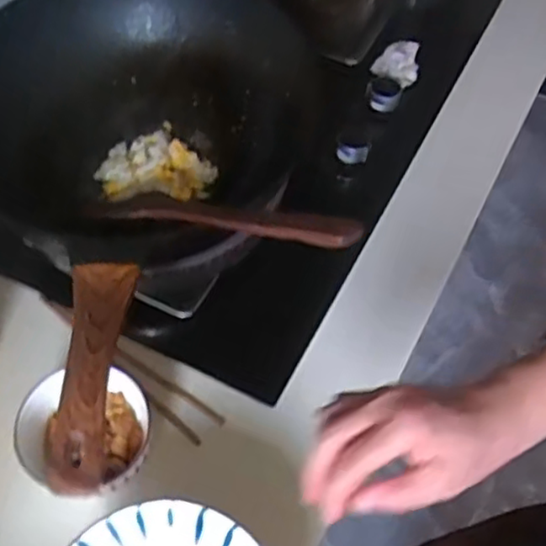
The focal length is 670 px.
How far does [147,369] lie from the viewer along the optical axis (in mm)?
652

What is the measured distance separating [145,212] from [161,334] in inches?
8.18

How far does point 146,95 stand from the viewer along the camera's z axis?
0.764 metres

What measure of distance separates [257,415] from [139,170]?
274 millimetres

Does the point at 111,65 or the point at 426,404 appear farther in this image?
the point at 111,65

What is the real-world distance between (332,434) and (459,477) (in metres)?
0.082

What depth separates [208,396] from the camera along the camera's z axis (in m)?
0.643

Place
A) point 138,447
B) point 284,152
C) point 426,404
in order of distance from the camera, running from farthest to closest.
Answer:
point 284,152 → point 138,447 → point 426,404

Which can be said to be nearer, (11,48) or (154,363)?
(154,363)

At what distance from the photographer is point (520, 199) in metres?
1.947

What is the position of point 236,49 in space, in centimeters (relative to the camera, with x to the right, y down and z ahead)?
(-4.0, -23.1, 73.1)

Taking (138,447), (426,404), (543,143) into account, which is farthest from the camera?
(543,143)

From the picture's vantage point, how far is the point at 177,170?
69.2 centimetres

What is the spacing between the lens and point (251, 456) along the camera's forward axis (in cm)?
61.7

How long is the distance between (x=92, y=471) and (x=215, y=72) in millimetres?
478

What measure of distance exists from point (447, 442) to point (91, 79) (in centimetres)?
57.8

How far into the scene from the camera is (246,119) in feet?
2.404

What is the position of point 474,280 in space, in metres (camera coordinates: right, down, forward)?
(0.486, 0.025, 1.673)

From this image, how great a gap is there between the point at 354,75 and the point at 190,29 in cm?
22.8

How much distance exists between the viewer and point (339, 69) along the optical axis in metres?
0.902

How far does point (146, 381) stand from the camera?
644 mm

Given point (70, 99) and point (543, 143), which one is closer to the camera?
point (70, 99)

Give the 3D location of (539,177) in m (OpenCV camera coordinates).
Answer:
(0.732, -0.253, 1.954)
